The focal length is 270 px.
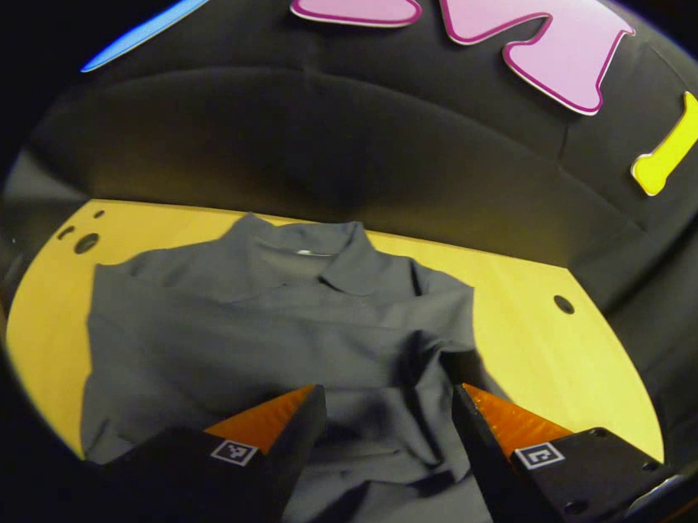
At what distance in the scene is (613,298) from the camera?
431 mm

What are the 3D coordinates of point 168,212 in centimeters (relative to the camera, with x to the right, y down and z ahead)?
(-31.7, -9.7, 38.3)

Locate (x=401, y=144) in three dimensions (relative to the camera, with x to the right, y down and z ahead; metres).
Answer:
(0.055, -0.152, 0.273)

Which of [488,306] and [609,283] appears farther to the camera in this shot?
[609,283]

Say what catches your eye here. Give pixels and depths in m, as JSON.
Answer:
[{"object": "yellow wooden table", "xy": [527, 341], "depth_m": 0.307}, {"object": "grey collared shirt", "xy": [258, 317], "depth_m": 0.265}, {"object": "black cloth wall", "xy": [359, 150], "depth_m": 0.286}]

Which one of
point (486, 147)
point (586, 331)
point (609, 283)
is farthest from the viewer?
point (609, 283)

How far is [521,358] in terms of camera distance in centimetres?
28.4

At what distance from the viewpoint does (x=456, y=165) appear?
0.291 m

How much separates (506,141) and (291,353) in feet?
1.169

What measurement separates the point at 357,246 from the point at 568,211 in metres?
0.352

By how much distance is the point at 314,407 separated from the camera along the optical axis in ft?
0.391

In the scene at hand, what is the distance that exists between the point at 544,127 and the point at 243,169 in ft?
1.229

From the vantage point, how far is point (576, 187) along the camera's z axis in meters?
0.278

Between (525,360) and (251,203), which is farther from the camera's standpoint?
(251,203)

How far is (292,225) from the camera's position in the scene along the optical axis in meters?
0.373

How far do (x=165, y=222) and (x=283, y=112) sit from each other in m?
0.279

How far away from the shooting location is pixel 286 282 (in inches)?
12.28

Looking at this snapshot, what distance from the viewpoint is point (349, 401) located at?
0.675 feet
